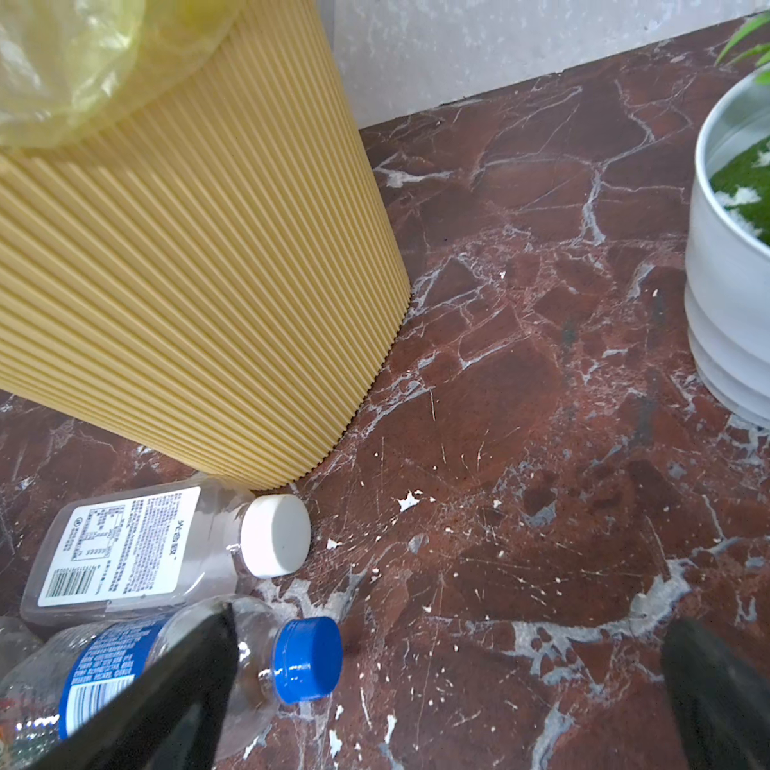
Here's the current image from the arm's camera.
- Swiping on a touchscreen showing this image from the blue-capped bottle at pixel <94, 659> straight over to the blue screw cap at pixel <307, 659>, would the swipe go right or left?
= right
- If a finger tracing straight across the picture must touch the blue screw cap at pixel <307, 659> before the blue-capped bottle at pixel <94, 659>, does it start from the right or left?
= right
